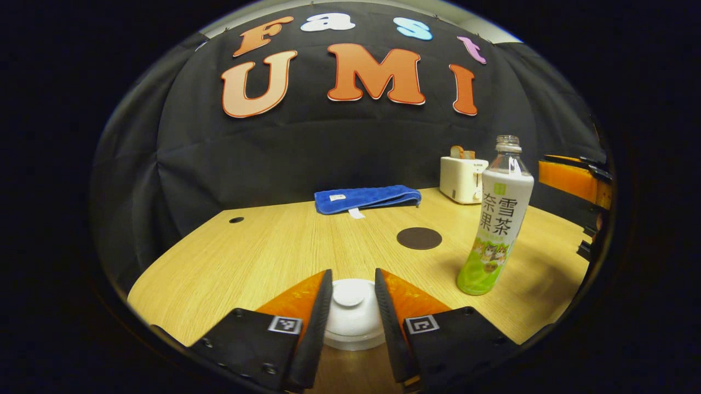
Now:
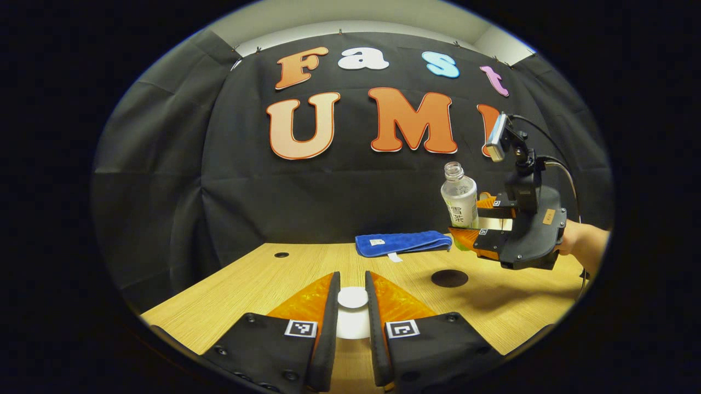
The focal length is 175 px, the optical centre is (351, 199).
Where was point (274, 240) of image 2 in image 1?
[231, 206]
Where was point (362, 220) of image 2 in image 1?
[321, 175]
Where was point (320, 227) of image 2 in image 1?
[275, 187]
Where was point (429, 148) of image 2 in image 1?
[393, 97]
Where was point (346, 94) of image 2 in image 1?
[304, 52]
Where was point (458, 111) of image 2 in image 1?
[427, 67]
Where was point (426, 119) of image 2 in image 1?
[391, 71]
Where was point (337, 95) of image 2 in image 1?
[294, 53]
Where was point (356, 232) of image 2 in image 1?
[315, 188]
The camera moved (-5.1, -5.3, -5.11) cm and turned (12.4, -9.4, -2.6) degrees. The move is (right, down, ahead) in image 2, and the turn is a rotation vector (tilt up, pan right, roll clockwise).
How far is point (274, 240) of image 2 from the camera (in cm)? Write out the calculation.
Match in image 1: (231, 206)
Lens distortion: too large to triangulate
Estimated depth ≈ 68.6 cm
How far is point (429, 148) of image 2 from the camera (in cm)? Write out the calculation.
Match in image 1: (393, 97)
Lens distortion: too large to triangulate
Estimated depth ≈ 59.9 cm
